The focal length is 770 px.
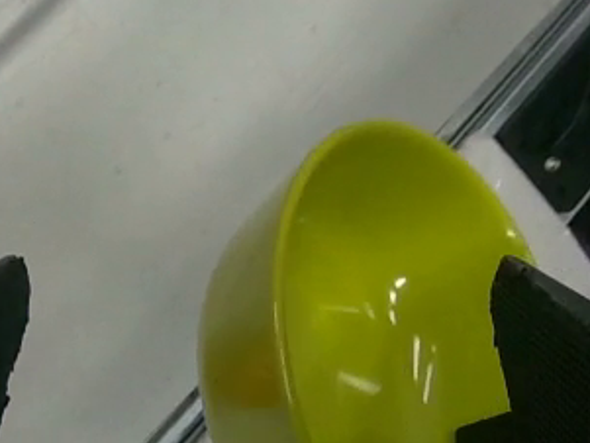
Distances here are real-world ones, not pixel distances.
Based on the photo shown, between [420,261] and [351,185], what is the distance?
0.035 m

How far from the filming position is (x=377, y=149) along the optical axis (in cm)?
20.8

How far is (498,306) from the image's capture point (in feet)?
0.476

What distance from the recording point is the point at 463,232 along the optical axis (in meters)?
0.227

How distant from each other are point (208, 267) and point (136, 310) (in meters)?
0.045

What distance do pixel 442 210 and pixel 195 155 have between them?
0.218 m

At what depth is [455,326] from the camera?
0.748ft

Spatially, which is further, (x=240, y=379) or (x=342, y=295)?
(x=342, y=295)

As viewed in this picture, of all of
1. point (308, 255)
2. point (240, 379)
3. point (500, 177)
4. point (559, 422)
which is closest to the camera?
point (559, 422)

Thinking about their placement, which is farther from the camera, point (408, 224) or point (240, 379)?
point (408, 224)

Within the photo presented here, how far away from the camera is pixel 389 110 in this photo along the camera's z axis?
453 mm

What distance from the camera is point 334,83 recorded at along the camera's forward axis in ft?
1.445

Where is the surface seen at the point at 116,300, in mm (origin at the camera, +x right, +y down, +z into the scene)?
(-95, 42, 409)

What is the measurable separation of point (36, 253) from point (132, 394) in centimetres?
9.1

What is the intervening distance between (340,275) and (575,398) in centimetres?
12.3

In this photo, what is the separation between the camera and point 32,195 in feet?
1.284

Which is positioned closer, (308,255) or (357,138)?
(357,138)

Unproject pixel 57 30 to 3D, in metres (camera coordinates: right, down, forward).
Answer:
(-0.123, -0.099, 0.390)

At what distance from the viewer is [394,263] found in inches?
9.15

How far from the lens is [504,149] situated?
0.471m

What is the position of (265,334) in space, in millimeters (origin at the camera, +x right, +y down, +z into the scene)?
(-6, 23, 157)

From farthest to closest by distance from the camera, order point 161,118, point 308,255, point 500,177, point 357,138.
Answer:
point 500,177 > point 161,118 > point 308,255 > point 357,138

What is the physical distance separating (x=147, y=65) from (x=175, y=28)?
0.084ft
